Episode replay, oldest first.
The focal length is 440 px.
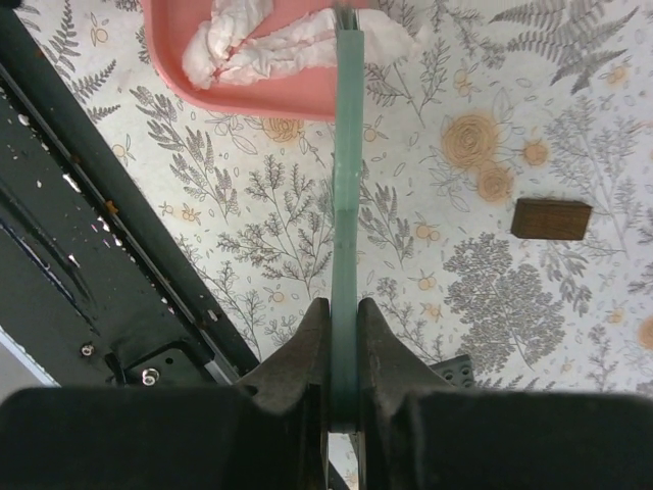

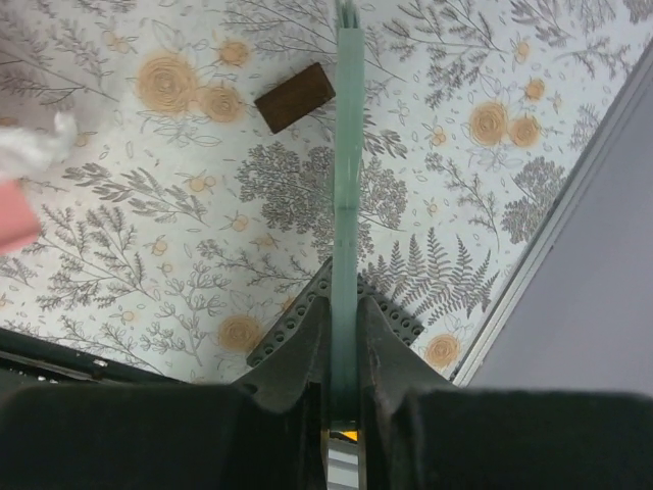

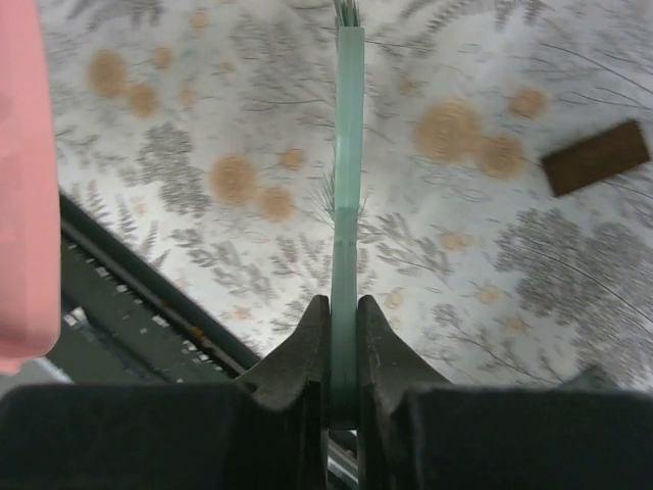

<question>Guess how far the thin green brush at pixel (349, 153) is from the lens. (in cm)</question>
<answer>It's about 15.3 centimetres away.</answer>
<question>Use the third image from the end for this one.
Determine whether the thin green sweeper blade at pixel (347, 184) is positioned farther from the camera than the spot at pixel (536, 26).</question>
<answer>no</answer>
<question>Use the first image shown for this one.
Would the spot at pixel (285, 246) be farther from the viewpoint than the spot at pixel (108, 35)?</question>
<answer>yes</answer>
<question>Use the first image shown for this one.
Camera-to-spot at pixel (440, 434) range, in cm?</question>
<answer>Close to 3.1 centimetres.</answer>
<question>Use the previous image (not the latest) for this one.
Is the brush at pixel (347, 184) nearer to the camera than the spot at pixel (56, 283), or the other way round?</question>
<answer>The brush at pixel (347, 184) is closer to the camera.</answer>
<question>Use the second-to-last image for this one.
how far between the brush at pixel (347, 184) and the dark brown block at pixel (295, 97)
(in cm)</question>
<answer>Just about 24.6 centimetres.</answer>
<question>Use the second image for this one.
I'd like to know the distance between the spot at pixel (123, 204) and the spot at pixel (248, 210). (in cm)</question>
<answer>Roughly 9.8 centimetres.</answer>
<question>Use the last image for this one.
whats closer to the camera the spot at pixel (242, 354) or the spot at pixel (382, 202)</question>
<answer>The spot at pixel (382, 202), by the look of it.</answer>
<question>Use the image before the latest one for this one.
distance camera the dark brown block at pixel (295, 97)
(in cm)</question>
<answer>34.9 centimetres or so.</answer>
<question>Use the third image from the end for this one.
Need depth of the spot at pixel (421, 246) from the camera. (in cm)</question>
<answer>36.0 centimetres.</answer>
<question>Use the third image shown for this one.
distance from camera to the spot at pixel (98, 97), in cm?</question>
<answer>The depth is 39.0 centimetres.</answer>
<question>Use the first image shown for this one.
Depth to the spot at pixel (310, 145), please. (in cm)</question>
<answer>The spot at pixel (310, 145) sits about 32.4 centimetres away.</answer>
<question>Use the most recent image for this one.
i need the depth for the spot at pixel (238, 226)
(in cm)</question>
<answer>Somewhere near 36.7 centimetres.</answer>
